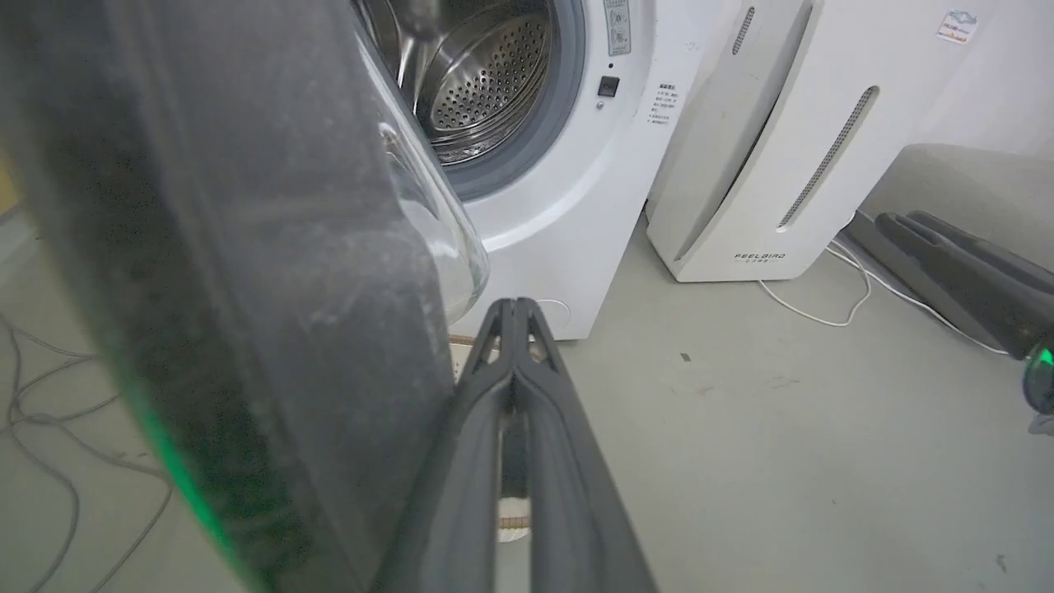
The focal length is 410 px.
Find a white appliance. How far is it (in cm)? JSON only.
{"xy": [836, 67], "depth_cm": 63.7}
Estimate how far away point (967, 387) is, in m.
0.86
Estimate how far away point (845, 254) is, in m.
1.21
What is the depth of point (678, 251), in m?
0.97
